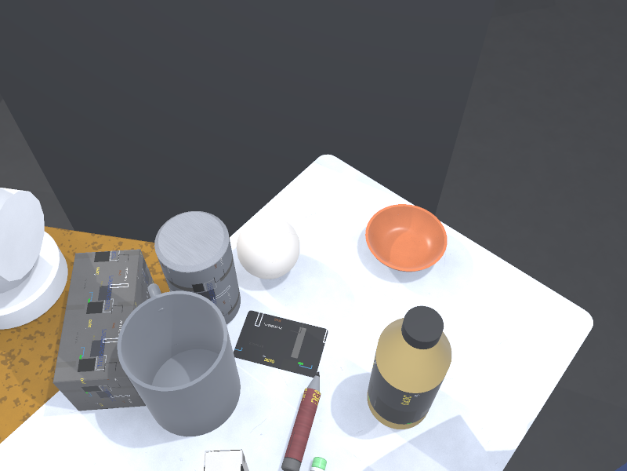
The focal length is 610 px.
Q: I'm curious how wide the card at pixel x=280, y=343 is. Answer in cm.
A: 5.2 cm
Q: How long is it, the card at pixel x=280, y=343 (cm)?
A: 8.5 cm
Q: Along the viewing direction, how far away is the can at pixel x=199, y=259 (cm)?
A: 52.8 cm
